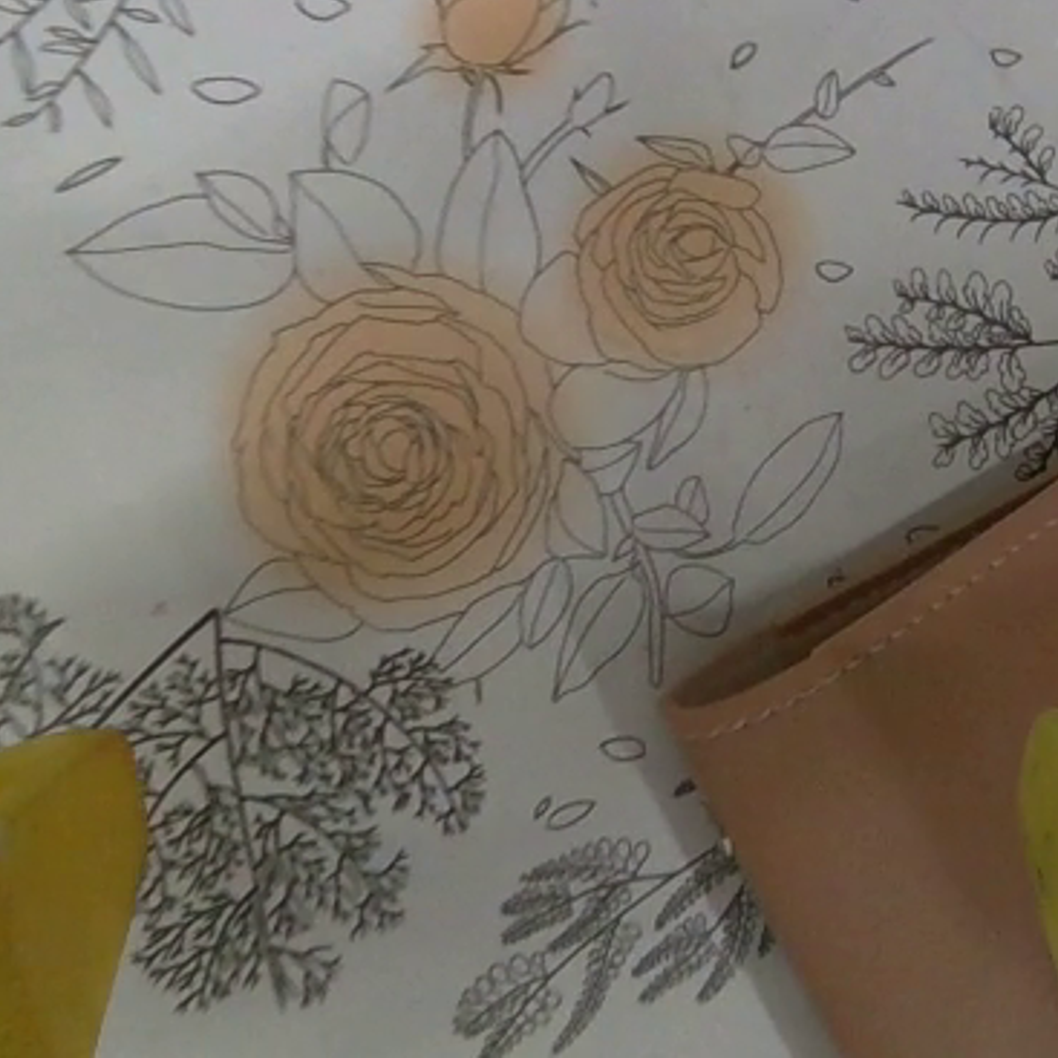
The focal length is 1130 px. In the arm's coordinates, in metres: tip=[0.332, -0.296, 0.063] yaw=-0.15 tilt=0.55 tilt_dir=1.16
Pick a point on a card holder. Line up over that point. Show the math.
Card holder: at (854, 739)
Spot straight below the gripper: (524, 677)
Gap right in the picture ~ 0.034 m
Gap up in the picture ~ -0.005 m
Picture right, in the arm's axes = (cos(yaw), sin(yaw)) = (cos(-0.15), sin(-0.15)) = (0.989, -0.149)
Picture up, in the arm's axes = (-sin(yaw), cos(yaw)) = (0.149, 0.989)
Move = gap right * picture right + gap up * picture up = 0.034 * (0.989, -0.149) + (-0.005) * (0.149, 0.989) = (0.033, -0.010) m
Goal = tip + move = (0.332, -0.296) + (0.033, -0.010) = (0.365, -0.306) m
Length of the move = sqrt(0.033**2 + (-0.010)**2) = 0.034 m
Already lined up (within 0.02 m)? 0.034 >= 0.02, so no
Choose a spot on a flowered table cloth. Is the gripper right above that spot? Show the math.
Flowered table cloth: at (335, 206)
Spot straight below the gripper: (524, 677)
Gap right in the picture ~ -0.022 m
Gap up in the picture ~ 0.058 m
Picture right, in the arm's axes = (cos(yaw), sin(yaw)) = (cos(-0.15), sin(-0.15)) = (0.989, -0.149)
Picture up, in the arm's axes = (-sin(yaw), cos(yaw)) = (0.149, 0.989)
Move = gap right * picture right + gap up * picture up = -0.022 * (0.989, -0.149) + 0.058 * (0.149, 0.989) = (-0.013, 0.061) m
Goal = tip + move = (0.332, -0.296) + (-0.013, 0.061) = (0.319, -0.235) m
Length of the move = sqrt((-0.013)**2 + 0.061**2) = 0.062 m
Lined up (within 0.02 m)? 0.062 >= 0.02, so no
